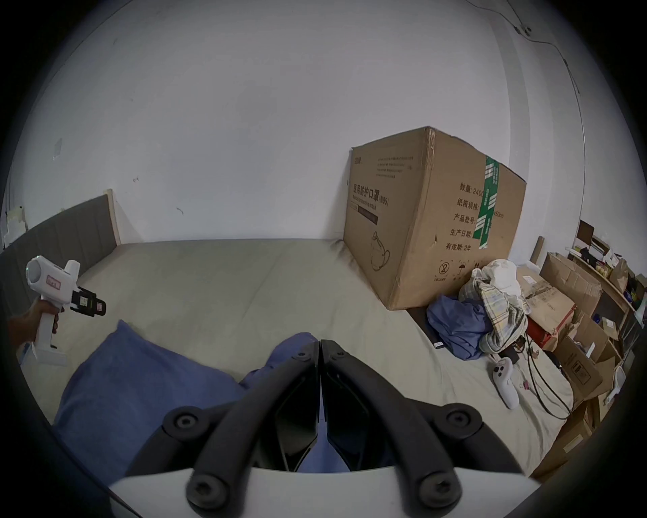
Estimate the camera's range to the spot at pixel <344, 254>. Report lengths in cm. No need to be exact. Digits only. 86
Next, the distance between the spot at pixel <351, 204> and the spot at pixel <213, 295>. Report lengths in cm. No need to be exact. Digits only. 72
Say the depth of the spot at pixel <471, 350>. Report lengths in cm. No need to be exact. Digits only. 34
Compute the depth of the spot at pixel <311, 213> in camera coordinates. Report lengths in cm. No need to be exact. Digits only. 99
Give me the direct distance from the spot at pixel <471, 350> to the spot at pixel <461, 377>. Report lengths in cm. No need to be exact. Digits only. 8
